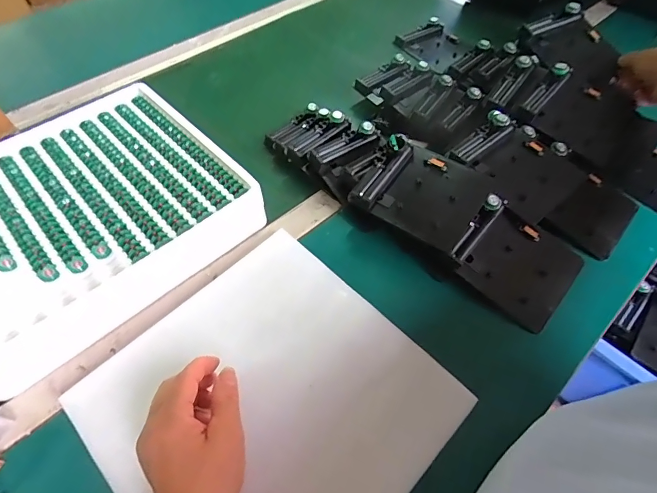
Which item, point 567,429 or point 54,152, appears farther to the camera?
point 54,152

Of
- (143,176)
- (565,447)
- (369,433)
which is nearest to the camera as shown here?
(565,447)

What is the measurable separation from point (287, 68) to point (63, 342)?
1.830ft

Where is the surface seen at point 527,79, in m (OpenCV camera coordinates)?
(0.285, -0.239, 0.556)

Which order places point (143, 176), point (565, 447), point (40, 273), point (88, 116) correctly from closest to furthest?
point (565, 447)
point (40, 273)
point (143, 176)
point (88, 116)

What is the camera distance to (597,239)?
46.7 centimetres

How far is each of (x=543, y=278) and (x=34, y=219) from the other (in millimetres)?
560

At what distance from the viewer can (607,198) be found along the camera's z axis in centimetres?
49.5

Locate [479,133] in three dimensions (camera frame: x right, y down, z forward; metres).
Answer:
(0.192, -0.145, 0.497)

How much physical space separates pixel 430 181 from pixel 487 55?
0.315 m

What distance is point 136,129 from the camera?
50.9cm

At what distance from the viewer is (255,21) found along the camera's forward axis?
754 mm

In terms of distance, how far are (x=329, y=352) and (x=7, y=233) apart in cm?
36.2

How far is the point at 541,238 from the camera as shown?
1.454ft

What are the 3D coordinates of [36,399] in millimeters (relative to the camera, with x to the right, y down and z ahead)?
(-272, 143, 363)

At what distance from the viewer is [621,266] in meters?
0.450

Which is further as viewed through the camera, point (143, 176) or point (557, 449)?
point (143, 176)

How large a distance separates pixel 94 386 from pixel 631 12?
3.698 feet

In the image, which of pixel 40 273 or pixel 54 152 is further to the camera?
pixel 54 152

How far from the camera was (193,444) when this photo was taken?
0.895 feet

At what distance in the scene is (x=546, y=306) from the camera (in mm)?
414

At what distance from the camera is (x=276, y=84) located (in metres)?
0.708

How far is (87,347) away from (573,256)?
0.533 m
